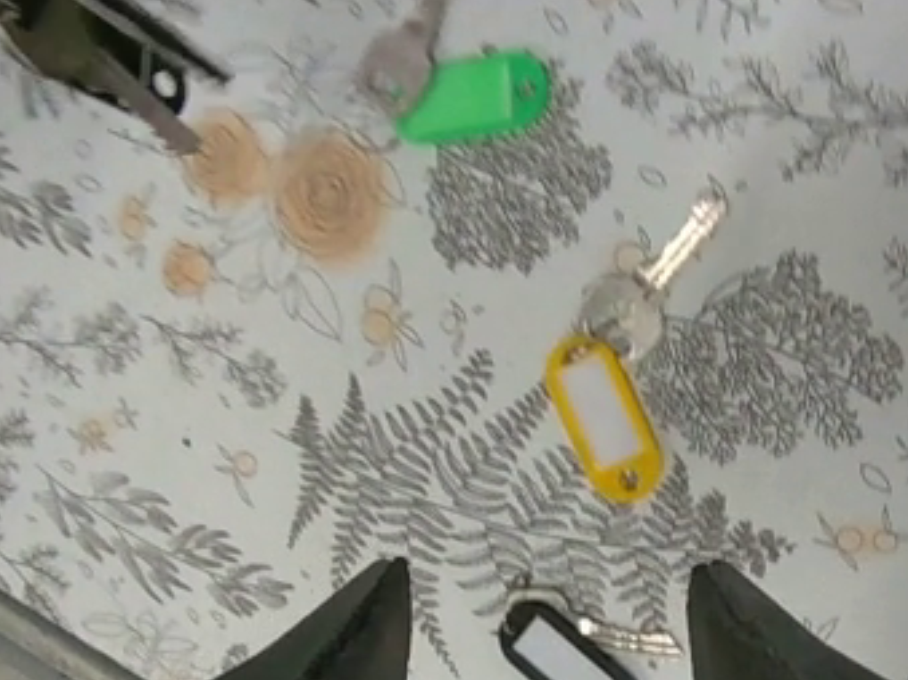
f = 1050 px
With respect to the gripper's fingertips, which is farther: the green-tagged key at (483,97) or the silver key at (620,303)?
Answer:
green-tagged key
In the picture, does the yellow key tag at (595,400) sit to the left or to the right of the jaws of the gripper?
Answer:
right
In a straight line, is the black key tag at (542,641) more than 3 inches from where the gripper's fingertips are? Write 1 for yes and 0 for no.
Answer:
1
Tell me whether the yellow key tag at (595,400) needs to go down or up in the image to reach the green-tagged key at (483,97).
Answer:
up
